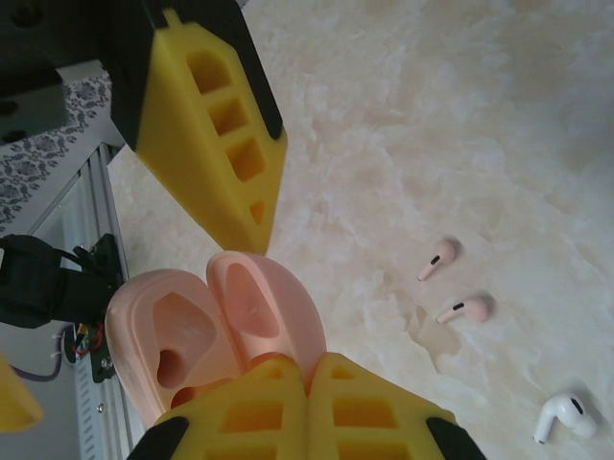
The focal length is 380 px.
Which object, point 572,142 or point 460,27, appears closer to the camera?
point 572,142

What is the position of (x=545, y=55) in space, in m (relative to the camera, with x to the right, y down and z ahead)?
(0.174, -0.131, 0.273)

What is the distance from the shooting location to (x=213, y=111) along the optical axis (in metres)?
0.096

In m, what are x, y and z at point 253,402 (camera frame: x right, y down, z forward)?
(-0.010, 0.032, 0.071)

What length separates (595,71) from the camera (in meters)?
0.251

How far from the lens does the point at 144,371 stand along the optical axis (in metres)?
0.078

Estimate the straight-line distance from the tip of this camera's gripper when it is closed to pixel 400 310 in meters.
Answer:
0.195

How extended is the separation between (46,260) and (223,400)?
442 millimetres

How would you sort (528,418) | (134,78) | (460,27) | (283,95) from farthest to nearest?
(283,95), (460,27), (528,418), (134,78)

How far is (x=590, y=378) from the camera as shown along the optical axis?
20.5 cm

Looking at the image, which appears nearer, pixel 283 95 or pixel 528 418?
pixel 528 418

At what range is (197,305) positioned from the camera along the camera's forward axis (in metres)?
0.088

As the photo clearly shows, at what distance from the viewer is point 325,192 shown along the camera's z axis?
0.348m

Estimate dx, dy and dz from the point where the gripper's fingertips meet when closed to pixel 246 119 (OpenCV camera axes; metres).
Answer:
(-0.017, -0.066, 0.007)

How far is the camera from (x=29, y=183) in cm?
65.9

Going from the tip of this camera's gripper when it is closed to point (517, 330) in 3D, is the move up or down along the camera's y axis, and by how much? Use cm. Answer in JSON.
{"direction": "down", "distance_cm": 2.4}

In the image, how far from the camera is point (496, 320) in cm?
23.9

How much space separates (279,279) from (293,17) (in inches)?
18.42

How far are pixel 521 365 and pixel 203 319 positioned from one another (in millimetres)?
212

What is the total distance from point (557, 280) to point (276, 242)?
0.745ft

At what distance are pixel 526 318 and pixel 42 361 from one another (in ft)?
2.034

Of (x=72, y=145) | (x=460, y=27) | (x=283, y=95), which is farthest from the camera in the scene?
(x=72, y=145)

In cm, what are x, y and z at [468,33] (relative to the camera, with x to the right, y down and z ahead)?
(13.6, -17.0, 31.5)

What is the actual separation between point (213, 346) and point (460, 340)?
8.02 inches

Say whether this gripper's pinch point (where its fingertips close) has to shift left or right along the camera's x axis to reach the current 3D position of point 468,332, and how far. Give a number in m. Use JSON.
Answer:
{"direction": "right", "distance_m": 0.105}

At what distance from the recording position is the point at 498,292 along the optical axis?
243 mm

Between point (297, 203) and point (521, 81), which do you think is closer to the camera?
point (521, 81)
